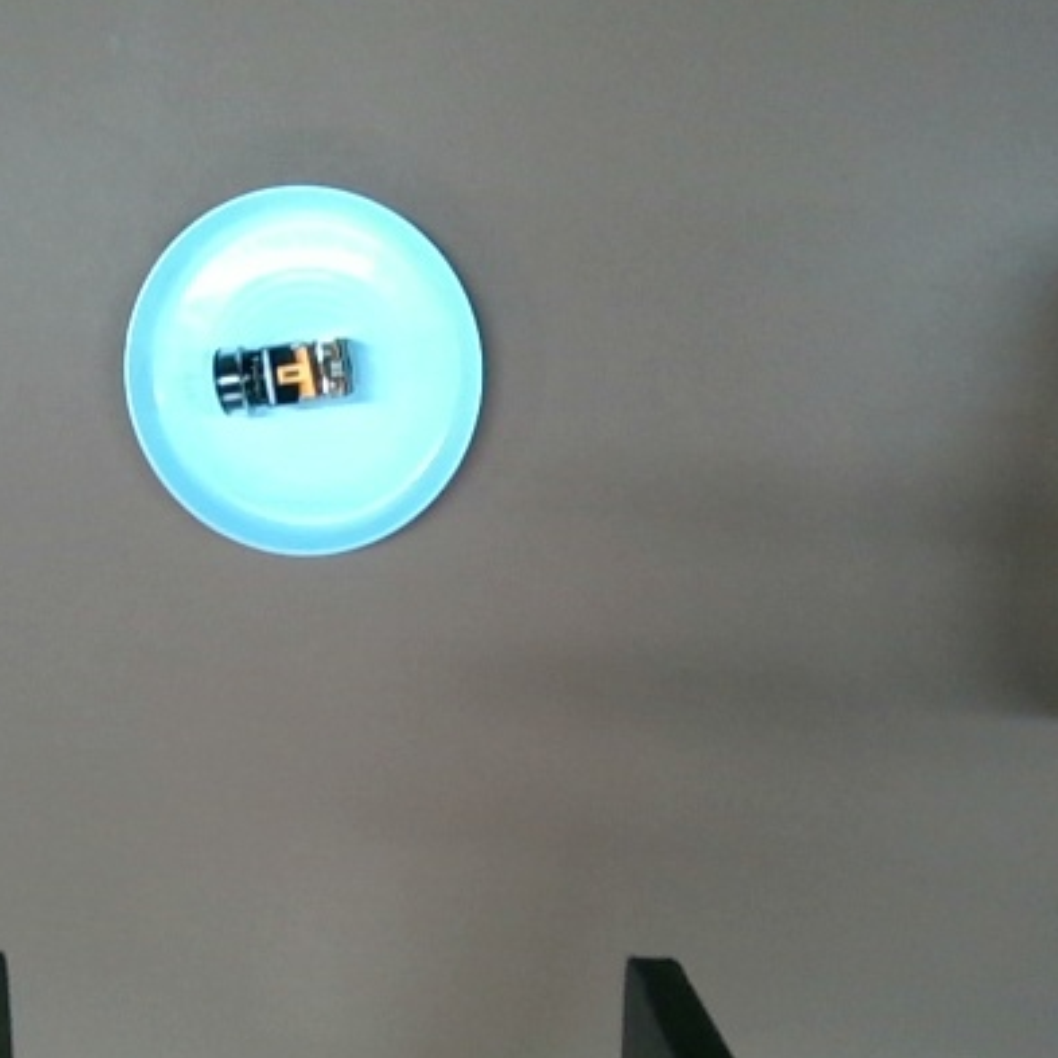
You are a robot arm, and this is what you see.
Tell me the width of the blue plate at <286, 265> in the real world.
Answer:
roughly 7.3 inches
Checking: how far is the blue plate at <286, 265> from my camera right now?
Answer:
roughly 21.1 inches
